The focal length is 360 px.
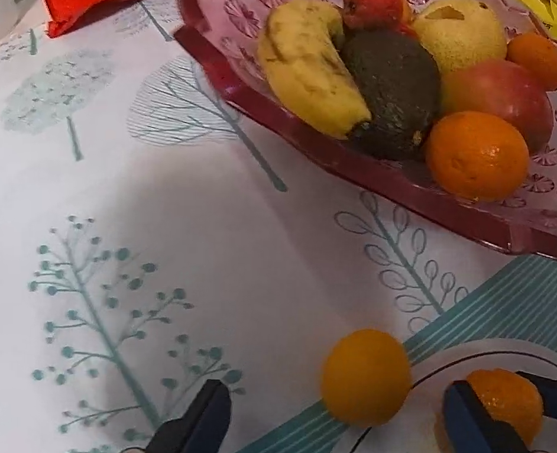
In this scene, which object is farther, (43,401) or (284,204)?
(284,204)

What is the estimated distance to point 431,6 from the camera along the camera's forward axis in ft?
0.66

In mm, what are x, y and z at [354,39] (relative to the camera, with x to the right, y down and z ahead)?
(33, -92, 158)

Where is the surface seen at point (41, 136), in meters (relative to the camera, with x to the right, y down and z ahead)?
(-0.144, -0.060, 0.182)

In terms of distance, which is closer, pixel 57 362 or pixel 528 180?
pixel 57 362

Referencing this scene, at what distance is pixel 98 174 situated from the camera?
170 millimetres

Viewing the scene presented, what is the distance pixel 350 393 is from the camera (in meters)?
0.11

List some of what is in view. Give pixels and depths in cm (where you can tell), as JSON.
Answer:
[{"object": "lighter mandarin", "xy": [366, 376], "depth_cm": 10.7}, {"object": "darker mandarin", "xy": [502, 406], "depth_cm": 9.7}, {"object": "yellow pack", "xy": [540, 4]}]

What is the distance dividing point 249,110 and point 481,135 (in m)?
0.09

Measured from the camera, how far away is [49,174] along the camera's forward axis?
169 mm

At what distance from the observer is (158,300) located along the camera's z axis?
0.14 metres

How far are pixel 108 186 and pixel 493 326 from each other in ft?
0.66

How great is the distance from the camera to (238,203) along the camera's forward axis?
0.550 ft

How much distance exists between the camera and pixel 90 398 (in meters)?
0.12

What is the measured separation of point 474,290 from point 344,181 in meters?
0.08

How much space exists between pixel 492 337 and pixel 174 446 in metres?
0.15

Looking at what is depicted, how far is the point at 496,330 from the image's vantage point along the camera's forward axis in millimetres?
148

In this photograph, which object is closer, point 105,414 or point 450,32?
point 105,414
